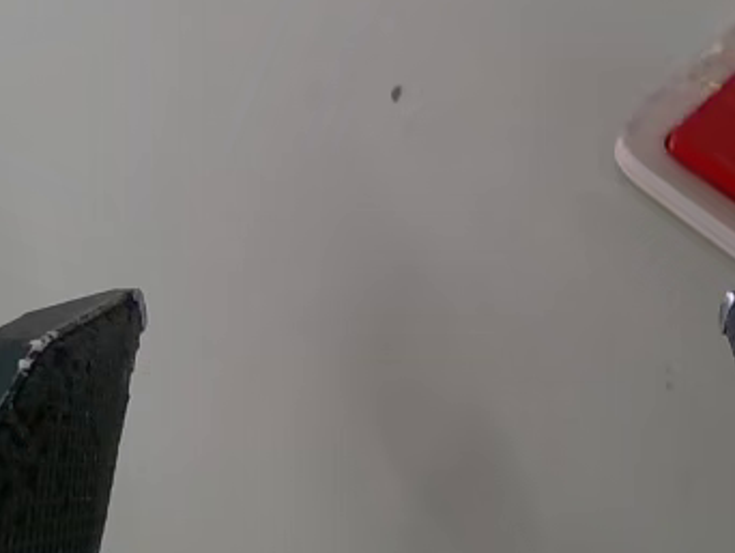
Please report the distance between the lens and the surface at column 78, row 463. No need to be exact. 80 mm
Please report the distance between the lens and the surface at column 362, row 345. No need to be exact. 141 mm
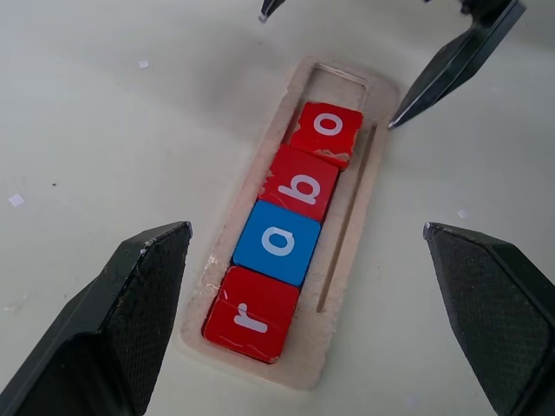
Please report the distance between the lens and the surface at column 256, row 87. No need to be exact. 188 mm
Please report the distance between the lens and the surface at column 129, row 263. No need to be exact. 71 mm
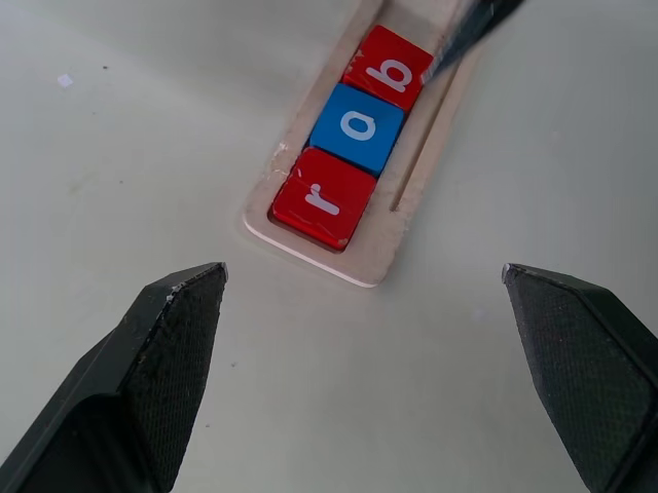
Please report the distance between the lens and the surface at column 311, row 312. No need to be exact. 148 mm
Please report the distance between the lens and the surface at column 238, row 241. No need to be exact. 151 mm
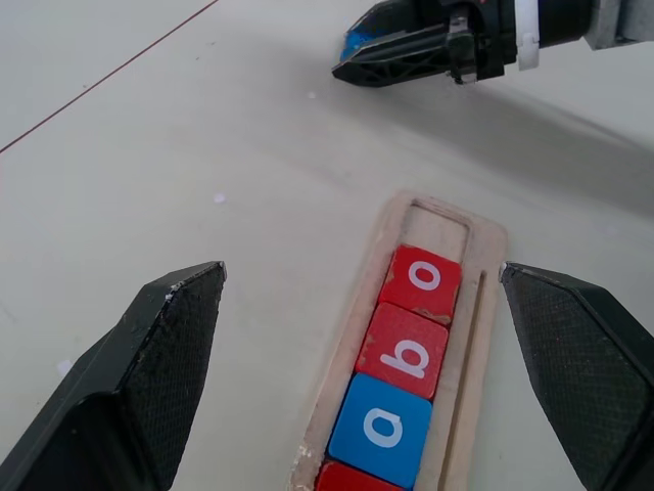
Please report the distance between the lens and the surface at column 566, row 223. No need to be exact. 212 mm
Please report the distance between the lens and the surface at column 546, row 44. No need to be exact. 198 mm
